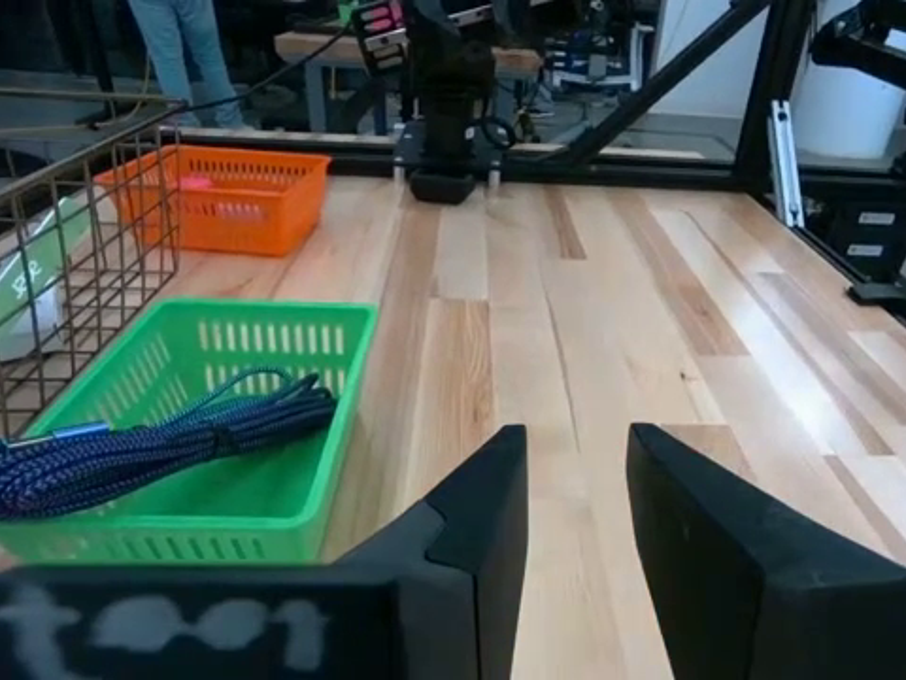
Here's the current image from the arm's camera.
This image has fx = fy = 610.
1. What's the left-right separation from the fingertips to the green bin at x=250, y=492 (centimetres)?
Seen from the wrist camera, the green bin at x=250, y=492 is offset from the fingertips by 14.0 cm left.
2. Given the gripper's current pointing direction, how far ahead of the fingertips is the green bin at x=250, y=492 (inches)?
To be level with the green bin at x=250, y=492, the gripper must still advance 5.7 in.
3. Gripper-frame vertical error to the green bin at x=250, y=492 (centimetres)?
In the tool frame, the vertical correction needed to align with the green bin at x=250, y=492 is 10.5 cm down.
